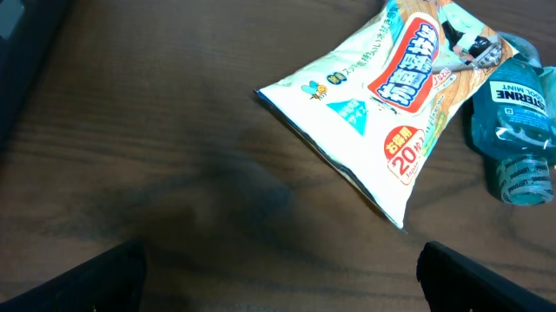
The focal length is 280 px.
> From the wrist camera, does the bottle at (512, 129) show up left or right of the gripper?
From what I can see, right.
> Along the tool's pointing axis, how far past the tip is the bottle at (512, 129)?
Still 14.1 cm.
